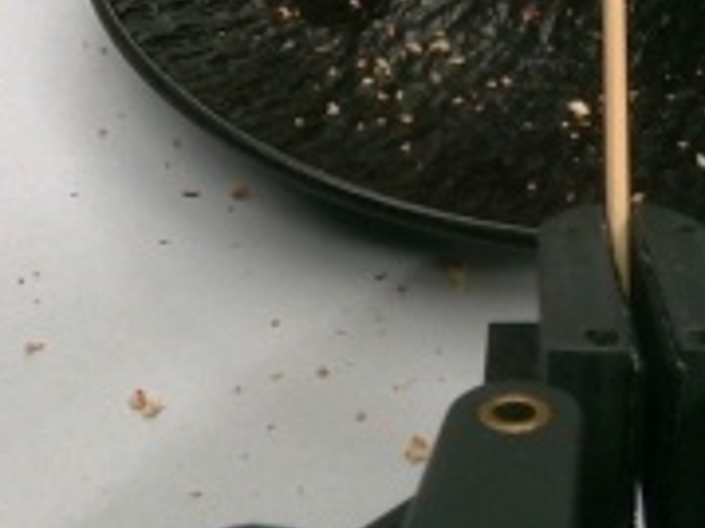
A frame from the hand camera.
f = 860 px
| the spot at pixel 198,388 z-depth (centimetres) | 15 |
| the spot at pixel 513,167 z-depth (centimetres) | 16 |
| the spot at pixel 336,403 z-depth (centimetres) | 15 |
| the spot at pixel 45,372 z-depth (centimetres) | 15 |
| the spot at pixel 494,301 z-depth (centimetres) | 16 |
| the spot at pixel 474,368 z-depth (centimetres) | 15 |
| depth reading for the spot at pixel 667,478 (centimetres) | 7 |
